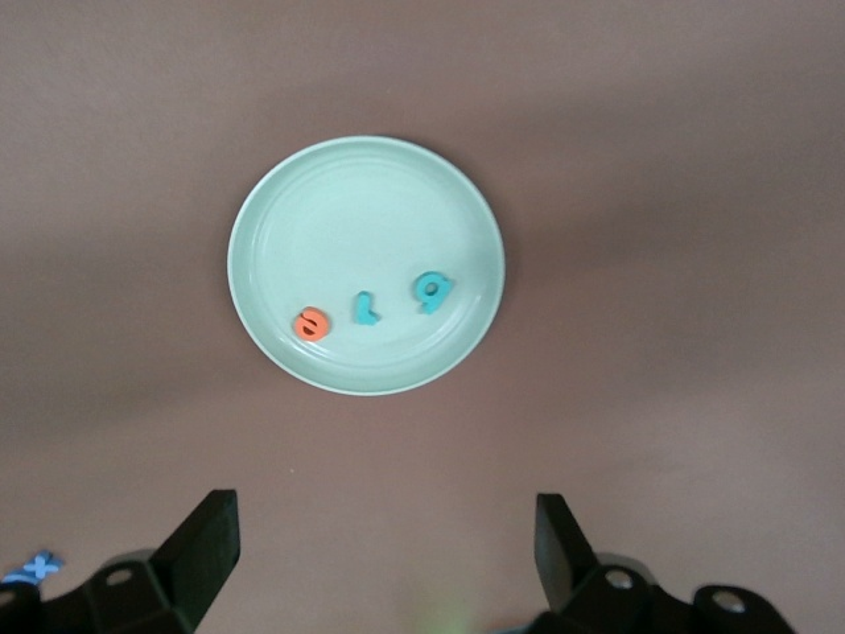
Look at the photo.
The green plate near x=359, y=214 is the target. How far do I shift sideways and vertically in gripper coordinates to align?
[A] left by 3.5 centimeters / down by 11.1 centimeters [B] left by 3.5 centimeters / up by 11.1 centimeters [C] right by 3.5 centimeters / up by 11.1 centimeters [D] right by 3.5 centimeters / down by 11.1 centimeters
[B] left by 3.5 centimeters / up by 11.1 centimeters

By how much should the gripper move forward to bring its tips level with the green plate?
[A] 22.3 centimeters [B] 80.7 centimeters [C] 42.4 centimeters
[A] 22.3 centimeters

